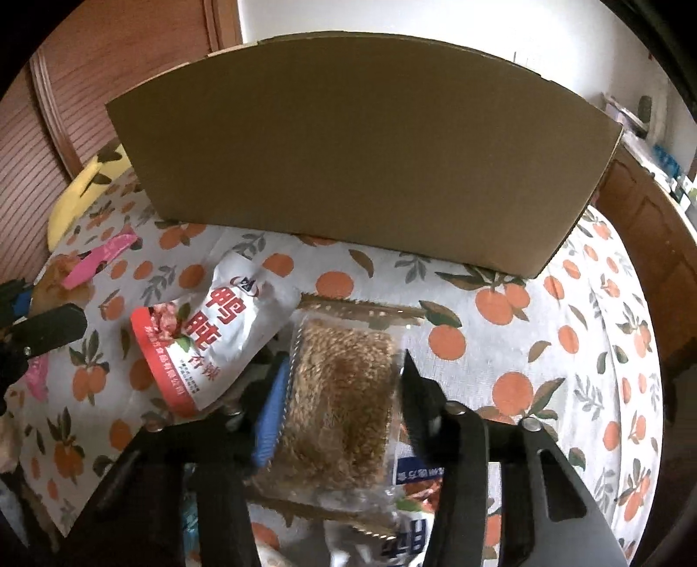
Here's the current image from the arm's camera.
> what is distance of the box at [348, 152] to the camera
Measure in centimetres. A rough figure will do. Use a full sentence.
Along the camera's viewing axis, the box at [348, 152] is 11 cm out.
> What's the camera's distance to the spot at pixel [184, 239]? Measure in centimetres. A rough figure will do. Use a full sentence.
Relative to the camera, the spot at pixel [184, 239] sits at a depth of 18 cm.
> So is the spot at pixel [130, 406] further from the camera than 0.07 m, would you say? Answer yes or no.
Yes
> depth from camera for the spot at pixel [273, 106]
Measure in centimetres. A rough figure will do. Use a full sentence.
The range from the camera to the spot at pixel [273, 106] is 10 cm.
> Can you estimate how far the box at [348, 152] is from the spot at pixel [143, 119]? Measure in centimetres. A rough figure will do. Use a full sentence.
The distance of the spot at pixel [143, 119] from the box at [348, 152] is about 13 cm.
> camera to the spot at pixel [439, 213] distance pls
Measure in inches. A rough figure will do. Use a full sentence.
Along the camera's viewing axis, the spot at pixel [439, 213] is 5 in out.
